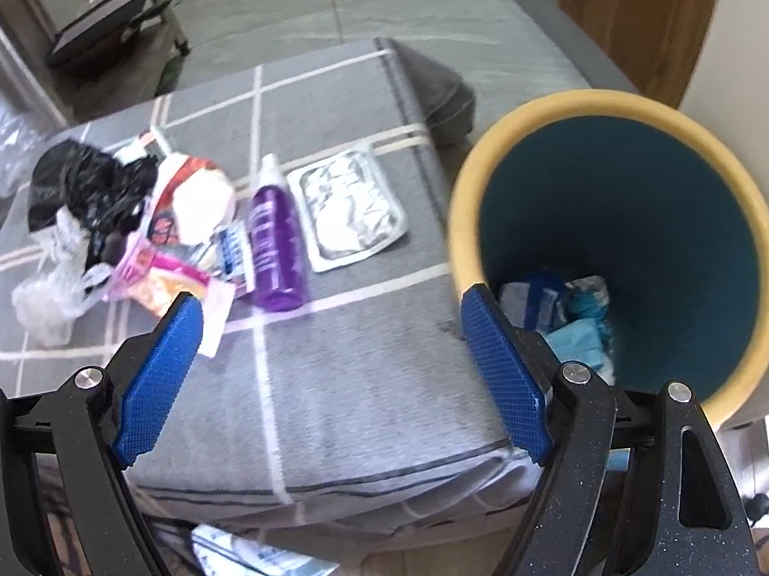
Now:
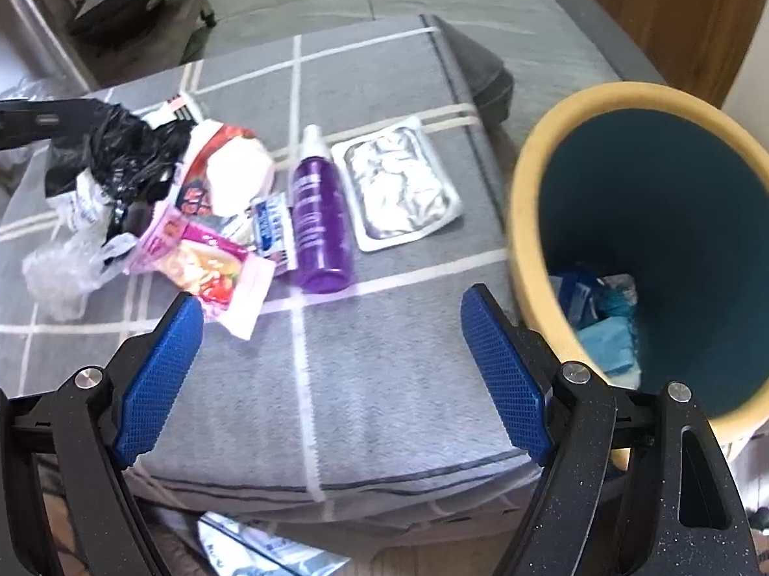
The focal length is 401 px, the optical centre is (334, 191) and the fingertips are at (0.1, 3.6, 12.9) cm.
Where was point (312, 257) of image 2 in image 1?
[267, 279]
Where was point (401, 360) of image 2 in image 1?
[353, 370]
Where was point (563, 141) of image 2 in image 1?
[507, 154]
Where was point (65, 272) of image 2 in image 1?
[51, 300]
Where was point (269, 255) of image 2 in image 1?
[231, 279]
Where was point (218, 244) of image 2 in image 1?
[183, 271]
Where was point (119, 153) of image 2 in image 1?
[93, 190]
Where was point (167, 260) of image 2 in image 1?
[138, 287]
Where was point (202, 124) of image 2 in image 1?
[170, 157]
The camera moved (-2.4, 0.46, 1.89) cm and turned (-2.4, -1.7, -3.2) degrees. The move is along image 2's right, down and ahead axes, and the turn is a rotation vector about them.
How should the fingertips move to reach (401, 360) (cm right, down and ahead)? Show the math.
Match in image 1: (353, 370)
Lens distortion: too large to triangulate
Depth ~ 20.0 cm
Right of the camera ~ 3.6 cm
Down from the camera ~ 9.1 cm
From the fingertips = (right, down, depth) - fingertips = (3.6, 9.1, 20.0) - (0.1, 3.6, 12.9) = (3.5, 5.5, 7.1) cm
Would the fingertips close on that exact spot? no
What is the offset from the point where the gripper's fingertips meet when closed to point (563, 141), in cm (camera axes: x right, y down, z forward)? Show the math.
Match in image 1: (507, 154)
Lens distortion: too large to triangulate
Depth ~ 23.4 cm
Right of the camera ~ 15.3 cm
Down from the camera ~ -3.3 cm
From the fingertips = (right, down, depth) - fingertips = (15.3, -3.3, 23.4) - (0.1, 3.6, 12.9) = (15.2, -6.9, 10.5) cm
Would the fingertips close on that exact spot? no
